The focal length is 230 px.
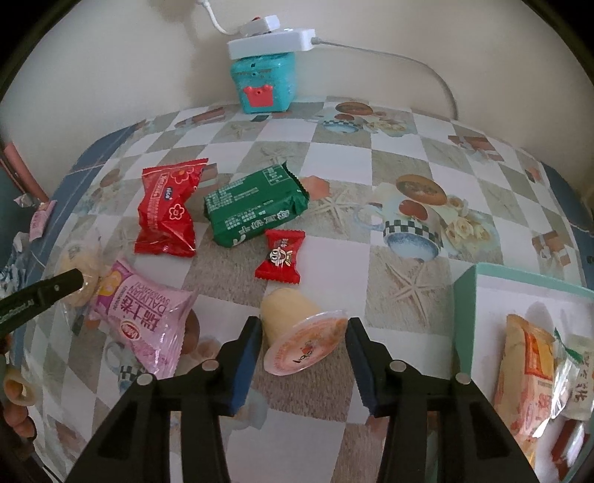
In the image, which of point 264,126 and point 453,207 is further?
point 264,126

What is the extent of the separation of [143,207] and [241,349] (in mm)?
139

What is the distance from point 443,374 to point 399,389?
0.084 metres

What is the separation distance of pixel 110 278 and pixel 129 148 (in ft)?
1.068

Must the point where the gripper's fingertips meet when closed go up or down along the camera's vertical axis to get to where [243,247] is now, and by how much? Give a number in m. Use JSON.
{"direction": "up", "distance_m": 0.047}

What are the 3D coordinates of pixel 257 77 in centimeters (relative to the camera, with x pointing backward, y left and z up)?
(-22.3, 5.7, 24.0)

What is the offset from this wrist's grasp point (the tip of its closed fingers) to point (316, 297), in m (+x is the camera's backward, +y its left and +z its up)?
(-0.019, -0.009, 0.013)

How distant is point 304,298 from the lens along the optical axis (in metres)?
0.118

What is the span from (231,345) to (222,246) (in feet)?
0.326

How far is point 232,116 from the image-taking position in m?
0.284

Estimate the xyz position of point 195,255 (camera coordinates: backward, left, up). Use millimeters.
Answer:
(-170, 85, 6)

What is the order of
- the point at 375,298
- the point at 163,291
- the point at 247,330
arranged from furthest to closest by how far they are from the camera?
the point at 375,298 → the point at 163,291 → the point at 247,330

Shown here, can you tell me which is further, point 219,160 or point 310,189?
point 219,160

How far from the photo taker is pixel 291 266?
0.147 meters

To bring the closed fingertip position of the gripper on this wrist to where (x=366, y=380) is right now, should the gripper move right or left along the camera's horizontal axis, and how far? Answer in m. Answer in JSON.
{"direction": "right", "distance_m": 0.024}

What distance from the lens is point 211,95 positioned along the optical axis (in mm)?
311

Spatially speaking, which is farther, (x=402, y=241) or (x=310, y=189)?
(x=310, y=189)

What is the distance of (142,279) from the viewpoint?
0.130 meters

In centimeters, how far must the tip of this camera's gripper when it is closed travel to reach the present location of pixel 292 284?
3.3

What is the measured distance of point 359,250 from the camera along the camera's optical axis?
0.162m

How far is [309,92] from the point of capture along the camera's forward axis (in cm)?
29.7

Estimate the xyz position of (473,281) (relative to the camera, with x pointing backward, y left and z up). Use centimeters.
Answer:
(-11.2, -10.7, -1.2)

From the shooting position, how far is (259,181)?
166 millimetres

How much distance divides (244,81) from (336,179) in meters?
0.201

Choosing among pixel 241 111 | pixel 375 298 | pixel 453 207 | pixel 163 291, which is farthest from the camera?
pixel 241 111

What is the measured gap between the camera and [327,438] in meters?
0.105

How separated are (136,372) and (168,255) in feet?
0.336
